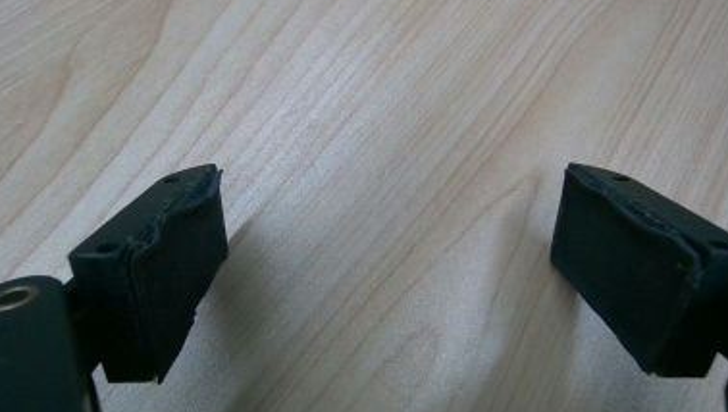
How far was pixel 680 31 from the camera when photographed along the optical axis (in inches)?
5.17

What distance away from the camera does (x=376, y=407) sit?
0.289 feet

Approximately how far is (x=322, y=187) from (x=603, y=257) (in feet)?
0.211

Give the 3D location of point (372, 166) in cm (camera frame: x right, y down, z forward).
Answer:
(0.2, -1.0, 11.0)

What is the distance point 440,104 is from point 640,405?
0.085 meters

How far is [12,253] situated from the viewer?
99 millimetres

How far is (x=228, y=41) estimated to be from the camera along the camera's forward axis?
126 mm

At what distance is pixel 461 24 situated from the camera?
13.1 centimetres

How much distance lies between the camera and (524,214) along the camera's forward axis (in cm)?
10.6

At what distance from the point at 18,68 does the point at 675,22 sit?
0.203 meters

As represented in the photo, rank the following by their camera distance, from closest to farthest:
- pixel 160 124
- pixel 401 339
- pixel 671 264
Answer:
1. pixel 671 264
2. pixel 401 339
3. pixel 160 124

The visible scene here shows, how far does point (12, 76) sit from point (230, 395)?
0.368 feet

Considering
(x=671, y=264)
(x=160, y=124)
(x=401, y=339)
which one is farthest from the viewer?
(x=160, y=124)

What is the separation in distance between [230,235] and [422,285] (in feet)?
0.158

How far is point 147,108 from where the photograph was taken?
0.116m

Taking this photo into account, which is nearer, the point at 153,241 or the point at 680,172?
the point at 153,241

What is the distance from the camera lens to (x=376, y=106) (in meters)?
0.118

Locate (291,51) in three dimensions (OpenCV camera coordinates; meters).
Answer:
(-0.022, -0.047, 0.125)

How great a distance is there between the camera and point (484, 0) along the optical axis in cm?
13.5

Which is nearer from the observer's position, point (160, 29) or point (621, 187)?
point (621, 187)

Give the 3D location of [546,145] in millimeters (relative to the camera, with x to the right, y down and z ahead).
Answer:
(50, -17, 114)

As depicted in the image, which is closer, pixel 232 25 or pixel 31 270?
pixel 31 270
